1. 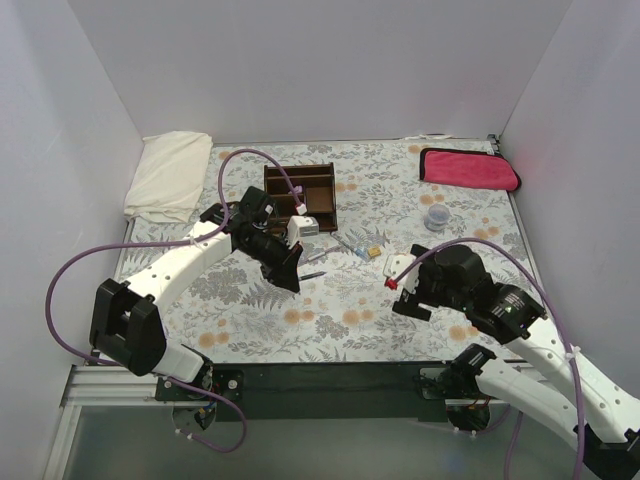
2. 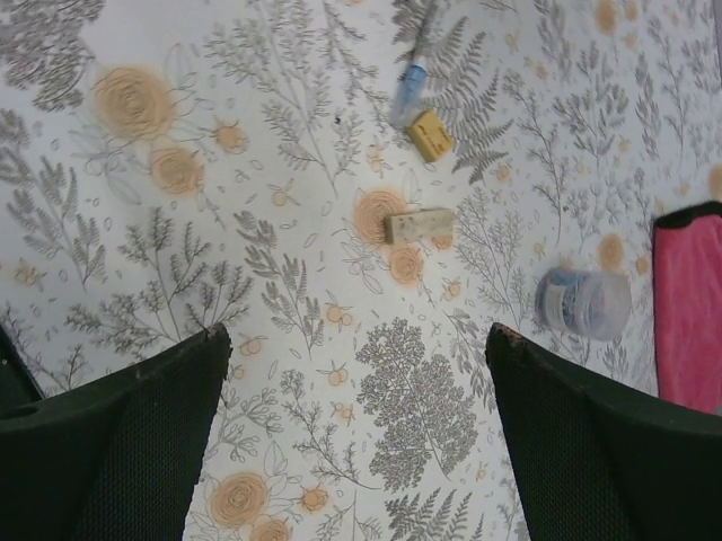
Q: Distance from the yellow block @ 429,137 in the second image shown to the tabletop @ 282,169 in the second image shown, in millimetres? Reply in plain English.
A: Roughly 111 millimetres in a straight line.
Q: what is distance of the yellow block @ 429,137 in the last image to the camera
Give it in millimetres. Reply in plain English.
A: Depth: 322 millimetres.
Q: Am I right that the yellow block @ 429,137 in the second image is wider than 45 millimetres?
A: No
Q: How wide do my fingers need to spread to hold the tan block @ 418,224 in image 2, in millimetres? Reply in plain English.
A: roughly 20 millimetres
